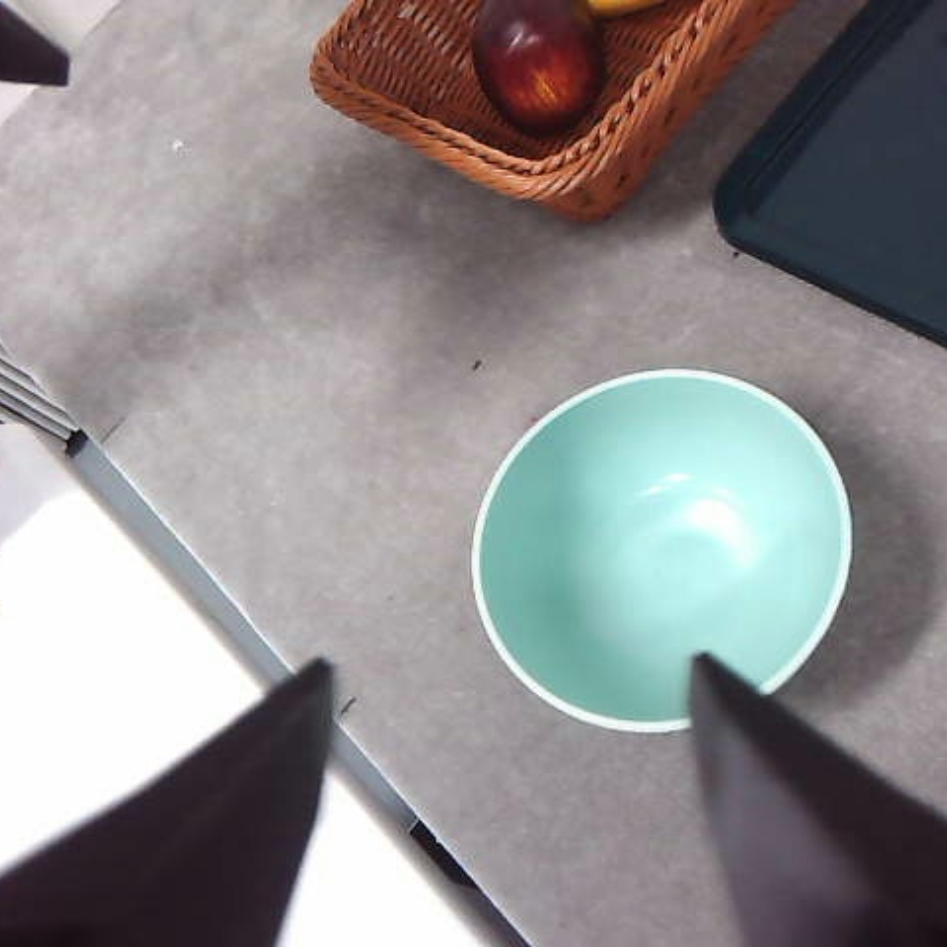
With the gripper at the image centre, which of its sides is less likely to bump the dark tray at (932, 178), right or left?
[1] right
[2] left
2
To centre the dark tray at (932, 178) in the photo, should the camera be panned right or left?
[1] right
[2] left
1
